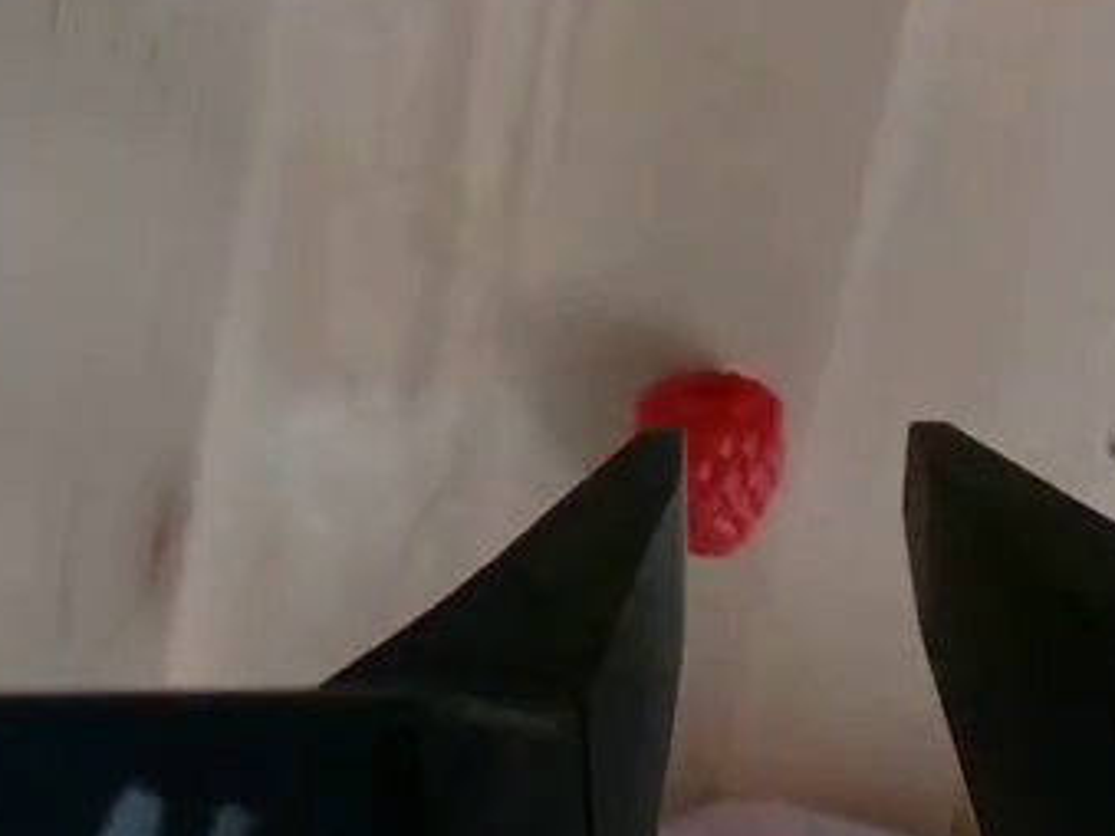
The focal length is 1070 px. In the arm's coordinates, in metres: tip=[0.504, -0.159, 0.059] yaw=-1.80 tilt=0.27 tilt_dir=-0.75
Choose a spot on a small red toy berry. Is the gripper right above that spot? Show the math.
Small red toy berry: pixel (712, 459)
Spot straight below the gripper: (731, 361)
Gap right in the image: about -0.004 m
Gap up in the image: about -0.012 m
Image right, in the arm's axes = (cos(yaw), sin(yaw)) = (cos(-1.80), sin(-1.80)) = (-0.227, -0.974)
Image up, in the arm's axes = (-sin(yaw), cos(yaw)) = (0.974, -0.227)
Move = gap right * image right + gap up * image up = -0.004 * (-0.227, -0.974) + (-0.012) * (0.974, -0.227) = (-0.011, 0.007) m
Goal = tip + move = (0.504, -0.159) + (-0.011, 0.007) = (0.493, -0.152) m
Distance to move = sqrt((-0.011)^2 + 0.007^2) = 0.013 m
Lined up (within 0.02 m)? 0.013 < 0.02, so yes
